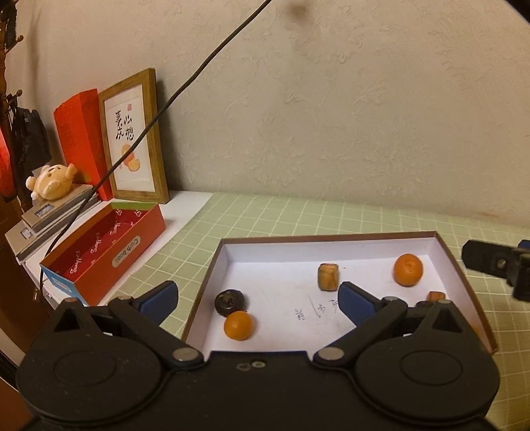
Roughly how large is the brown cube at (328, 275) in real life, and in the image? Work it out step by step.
Physical size ≈ 3.5 cm
Endpoints: (328, 263), (328, 291)
Size in the image = 291 - 263 = 28 px
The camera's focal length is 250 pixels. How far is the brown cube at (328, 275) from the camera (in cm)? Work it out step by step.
Depth = focal length * physical size / size in the image = 250 * 3.5 / 28 = 31.2 cm
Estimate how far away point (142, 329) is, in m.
0.07
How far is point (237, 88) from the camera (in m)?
0.46
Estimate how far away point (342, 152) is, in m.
0.45
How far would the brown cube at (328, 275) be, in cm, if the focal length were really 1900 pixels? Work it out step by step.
Depth = focal length * physical size / size in the image = 1900 * 3.5 / 28 = 237.5 cm
